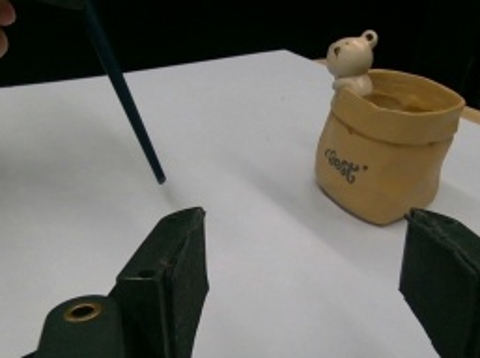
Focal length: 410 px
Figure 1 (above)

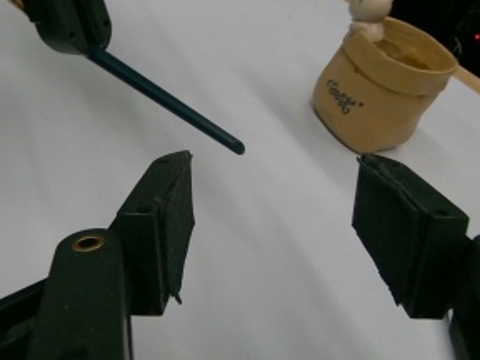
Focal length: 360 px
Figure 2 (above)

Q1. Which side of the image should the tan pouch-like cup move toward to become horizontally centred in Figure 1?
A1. left

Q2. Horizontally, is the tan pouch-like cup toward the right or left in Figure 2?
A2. right

